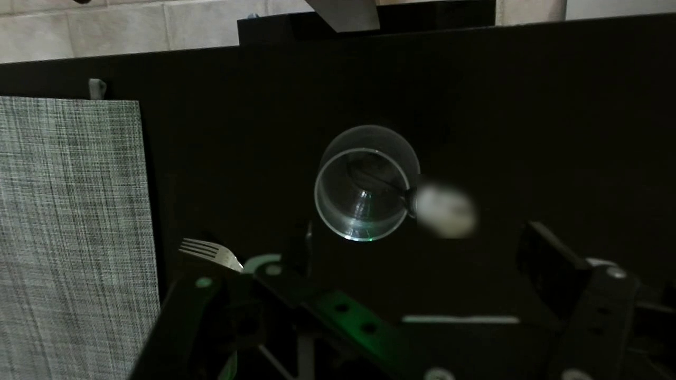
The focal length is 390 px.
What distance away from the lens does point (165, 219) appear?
0.432m

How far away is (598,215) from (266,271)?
369 mm

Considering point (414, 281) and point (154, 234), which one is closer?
point (414, 281)

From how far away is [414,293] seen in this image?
414mm

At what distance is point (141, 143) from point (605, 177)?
458 millimetres

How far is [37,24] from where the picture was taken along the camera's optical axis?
46.73 inches

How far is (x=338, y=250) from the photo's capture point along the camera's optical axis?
0.413 metres

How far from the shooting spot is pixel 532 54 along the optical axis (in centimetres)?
34.0

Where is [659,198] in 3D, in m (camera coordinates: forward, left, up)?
(0.359, -0.295, -0.006)

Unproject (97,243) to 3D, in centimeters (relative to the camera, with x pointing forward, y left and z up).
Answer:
(43.6, 27.2, -5.7)

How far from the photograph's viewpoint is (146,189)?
1.370 feet

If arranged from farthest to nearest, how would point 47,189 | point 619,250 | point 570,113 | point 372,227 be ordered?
point 47,189, point 619,250, point 570,113, point 372,227

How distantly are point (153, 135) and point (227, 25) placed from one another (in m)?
0.823

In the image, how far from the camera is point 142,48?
3.811 feet

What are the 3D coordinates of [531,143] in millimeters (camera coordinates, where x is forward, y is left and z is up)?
(359, -176, 45)

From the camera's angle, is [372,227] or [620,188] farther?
[620,188]

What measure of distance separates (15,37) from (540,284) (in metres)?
1.604

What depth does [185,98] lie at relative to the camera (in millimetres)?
394

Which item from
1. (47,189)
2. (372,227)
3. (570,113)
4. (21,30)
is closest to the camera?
(372,227)

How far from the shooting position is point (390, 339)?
8.1 centimetres

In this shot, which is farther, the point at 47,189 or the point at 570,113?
the point at 47,189

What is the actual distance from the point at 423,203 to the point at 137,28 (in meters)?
1.208

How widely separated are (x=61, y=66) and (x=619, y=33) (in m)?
0.530
